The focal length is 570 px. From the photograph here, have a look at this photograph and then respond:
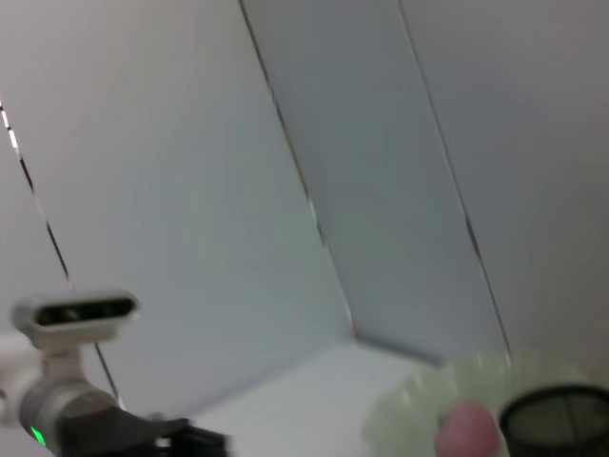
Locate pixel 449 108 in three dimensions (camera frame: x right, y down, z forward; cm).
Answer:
(14.3, -12.6, 59.6)

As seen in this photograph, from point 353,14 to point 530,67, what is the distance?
26.7 cm

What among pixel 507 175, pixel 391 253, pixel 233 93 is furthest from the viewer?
pixel 233 93

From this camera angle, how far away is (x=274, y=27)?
34.55 inches

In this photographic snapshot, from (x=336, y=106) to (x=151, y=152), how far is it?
0.29 metres

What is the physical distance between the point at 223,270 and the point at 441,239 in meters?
0.39

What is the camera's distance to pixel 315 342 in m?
1.00

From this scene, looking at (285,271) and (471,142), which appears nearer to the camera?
(471,142)

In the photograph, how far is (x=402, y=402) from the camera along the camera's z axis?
615 mm

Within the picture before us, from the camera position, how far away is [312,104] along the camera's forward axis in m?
0.86

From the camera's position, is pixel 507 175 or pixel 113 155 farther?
pixel 113 155

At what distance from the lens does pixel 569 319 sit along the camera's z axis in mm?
558

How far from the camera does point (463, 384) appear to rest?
628mm

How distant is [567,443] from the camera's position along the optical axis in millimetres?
366

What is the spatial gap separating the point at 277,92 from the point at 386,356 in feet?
1.49

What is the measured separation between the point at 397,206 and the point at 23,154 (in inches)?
20.69

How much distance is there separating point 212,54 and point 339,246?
0.37 m

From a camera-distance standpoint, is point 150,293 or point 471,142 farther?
point 150,293

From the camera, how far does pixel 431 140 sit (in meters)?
0.64

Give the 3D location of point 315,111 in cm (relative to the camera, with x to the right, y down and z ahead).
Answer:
(0.7, -17.6, 85.7)

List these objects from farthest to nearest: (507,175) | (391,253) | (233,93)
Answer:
(233,93), (391,253), (507,175)

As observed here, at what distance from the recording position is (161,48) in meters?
0.89

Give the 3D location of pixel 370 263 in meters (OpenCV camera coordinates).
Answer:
(0.092, 0.051, 0.883)
